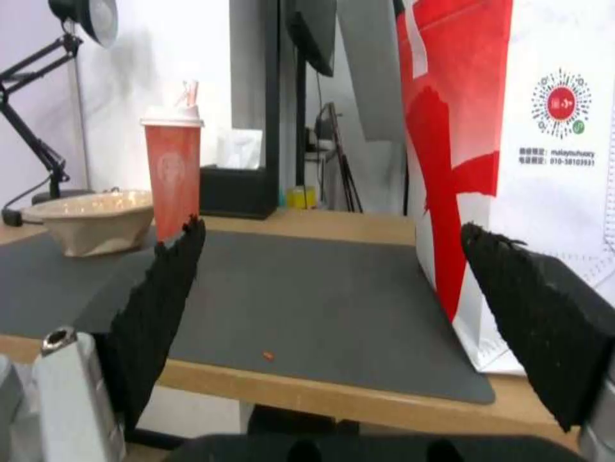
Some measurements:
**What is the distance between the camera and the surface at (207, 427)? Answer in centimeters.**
119.7 centimetres

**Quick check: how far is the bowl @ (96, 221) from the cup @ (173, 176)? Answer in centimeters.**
17.5 centimetres

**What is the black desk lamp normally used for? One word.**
Lighting

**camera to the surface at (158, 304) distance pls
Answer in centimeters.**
8.6 centimetres

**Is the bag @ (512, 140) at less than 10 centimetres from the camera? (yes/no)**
no

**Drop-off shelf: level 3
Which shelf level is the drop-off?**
The drop-off is on shelf level 3.

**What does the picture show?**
A robot gripper's black fingers face a desk with a dark mat, a red cup with a white lid, a beige bowl, a lamp and a red and white paper bag.

